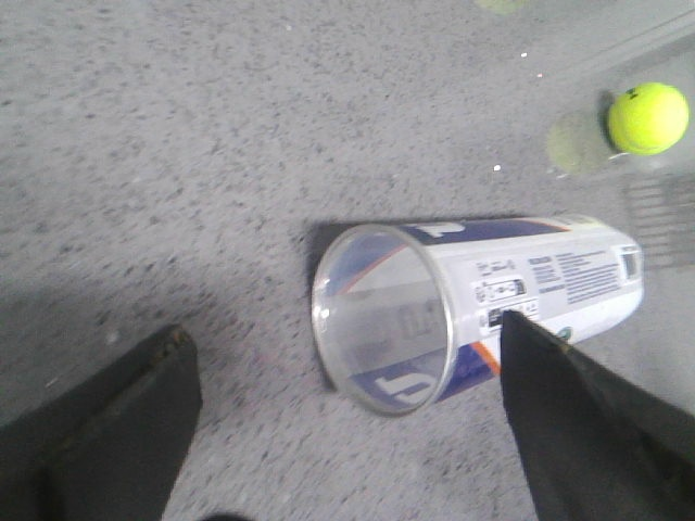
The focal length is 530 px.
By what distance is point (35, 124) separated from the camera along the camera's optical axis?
173 mm

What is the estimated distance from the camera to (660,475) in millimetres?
65

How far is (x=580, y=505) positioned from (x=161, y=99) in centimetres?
18.7

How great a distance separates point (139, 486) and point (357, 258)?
0.498 ft

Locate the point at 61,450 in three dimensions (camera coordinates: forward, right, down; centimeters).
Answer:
(6.6, -3.5, 2.6)

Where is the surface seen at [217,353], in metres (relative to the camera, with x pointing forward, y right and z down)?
(0.200, -0.049, 0.044)

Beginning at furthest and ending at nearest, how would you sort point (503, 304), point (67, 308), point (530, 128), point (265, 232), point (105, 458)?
point (530, 128) → point (265, 232) → point (503, 304) → point (67, 308) → point (105, 458)

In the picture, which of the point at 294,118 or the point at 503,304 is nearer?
the point at 503,304

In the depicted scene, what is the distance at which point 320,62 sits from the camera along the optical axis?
26.4cm

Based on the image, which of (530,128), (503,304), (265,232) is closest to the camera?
(503,304)

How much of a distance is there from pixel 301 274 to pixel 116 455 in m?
0.156

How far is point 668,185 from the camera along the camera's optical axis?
571 mm

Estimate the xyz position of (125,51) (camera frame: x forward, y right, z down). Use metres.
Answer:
(0.198, -0.082, -0.068)

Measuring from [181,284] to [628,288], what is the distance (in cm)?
22.5

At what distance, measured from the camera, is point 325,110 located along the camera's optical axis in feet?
0.851

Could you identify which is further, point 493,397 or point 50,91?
point 493,397

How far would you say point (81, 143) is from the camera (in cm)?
18.2

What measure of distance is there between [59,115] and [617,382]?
0.588ft

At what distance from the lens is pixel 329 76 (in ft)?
0.872

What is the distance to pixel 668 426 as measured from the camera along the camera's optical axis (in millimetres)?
70

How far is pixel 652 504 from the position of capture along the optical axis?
6.6 centimetres

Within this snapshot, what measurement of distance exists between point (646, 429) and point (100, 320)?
15.9 cm

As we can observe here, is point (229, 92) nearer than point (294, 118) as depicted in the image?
Yes
